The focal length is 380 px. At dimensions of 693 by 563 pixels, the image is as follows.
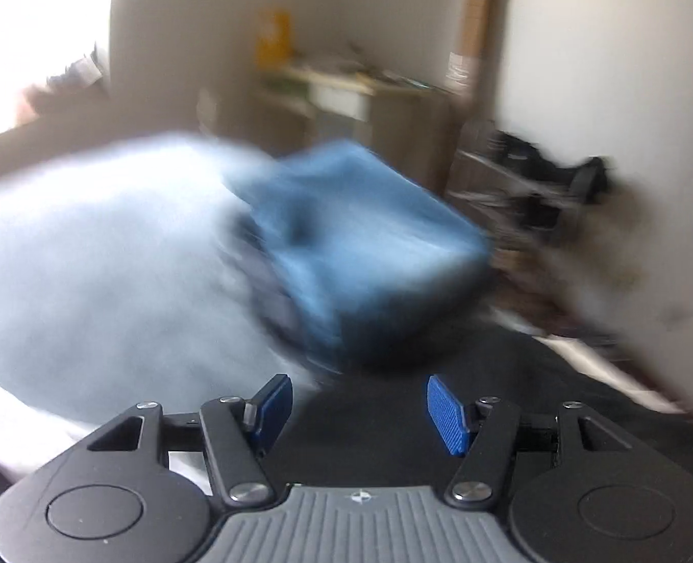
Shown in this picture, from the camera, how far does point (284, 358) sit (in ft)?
1.264

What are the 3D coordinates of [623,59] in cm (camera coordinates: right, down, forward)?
(86.8, -71.8, 81.5)

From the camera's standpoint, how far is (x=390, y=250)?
13.18 inches

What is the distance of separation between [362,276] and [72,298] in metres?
0.407

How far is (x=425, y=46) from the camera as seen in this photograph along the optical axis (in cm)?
134.7

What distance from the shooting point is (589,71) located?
0.929 metres

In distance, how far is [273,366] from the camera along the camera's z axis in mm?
376

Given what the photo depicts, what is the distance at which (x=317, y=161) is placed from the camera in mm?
427

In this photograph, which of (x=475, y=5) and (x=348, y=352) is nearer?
(x=348, y=352)

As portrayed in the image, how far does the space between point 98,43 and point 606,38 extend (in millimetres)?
2204

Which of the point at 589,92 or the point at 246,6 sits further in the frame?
the point at 246,6

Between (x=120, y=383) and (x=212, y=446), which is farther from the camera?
(x=120, y=383)

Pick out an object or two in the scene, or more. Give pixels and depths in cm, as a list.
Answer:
- folded blue garment (365, 248): 33.3 cm

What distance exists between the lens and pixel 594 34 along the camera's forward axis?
85.1 centimetres

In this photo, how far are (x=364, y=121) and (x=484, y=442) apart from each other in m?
1.266

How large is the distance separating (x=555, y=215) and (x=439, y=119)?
584 millimetres

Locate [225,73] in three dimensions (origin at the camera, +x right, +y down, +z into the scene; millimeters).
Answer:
(-557, -946, 1489)

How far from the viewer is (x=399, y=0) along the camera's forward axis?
1334 millimetres
